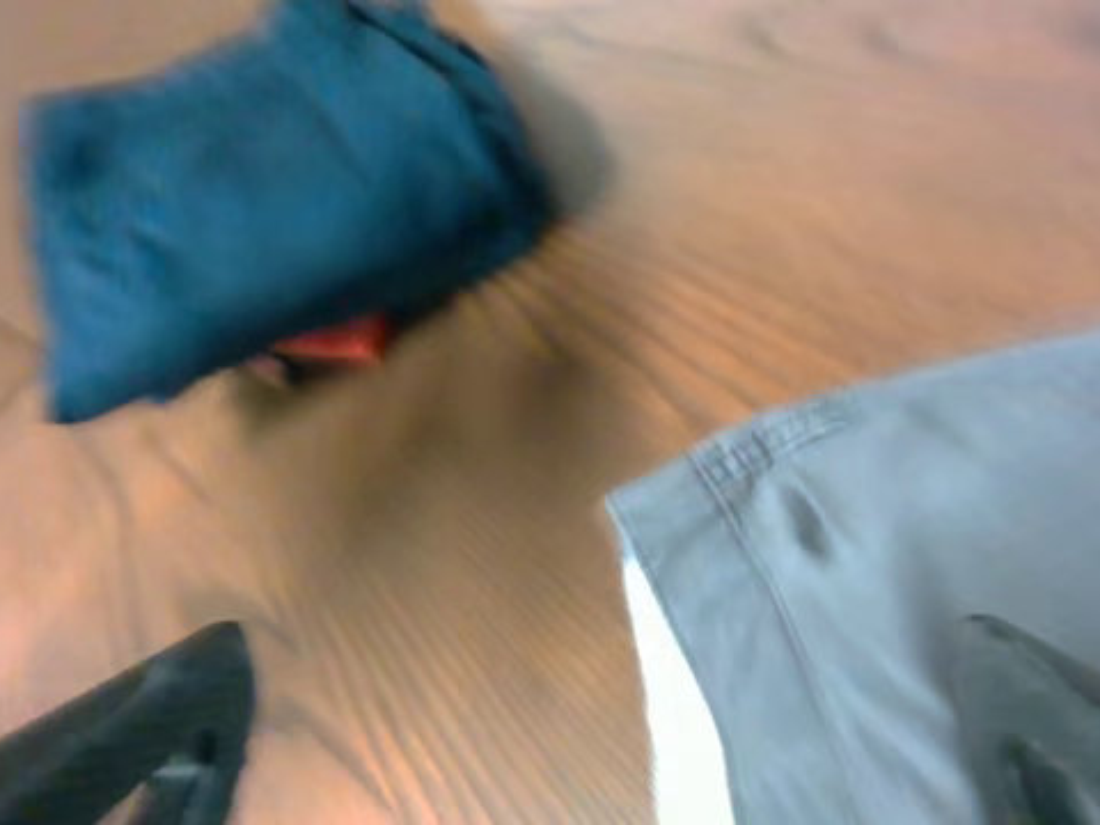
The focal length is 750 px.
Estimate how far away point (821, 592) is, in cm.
23.6
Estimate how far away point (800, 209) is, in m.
0.339
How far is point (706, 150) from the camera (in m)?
0.399
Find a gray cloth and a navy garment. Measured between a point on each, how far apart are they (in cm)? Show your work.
Gray cloth: at (1075, 484), depth ~ 21.8 cm
Navy garment: at (280, 191), depth ~ 37.7 cm
Gap in the image plane ~ 33.1 cm
Depth gap = 37.7 - 21.8 = 15.9 cm
Straight-line distance = sqrt(gap in the image plane**2 + depth gap**2) = sqrt(33.1**2 + 15.9**2) = 36.7 cm
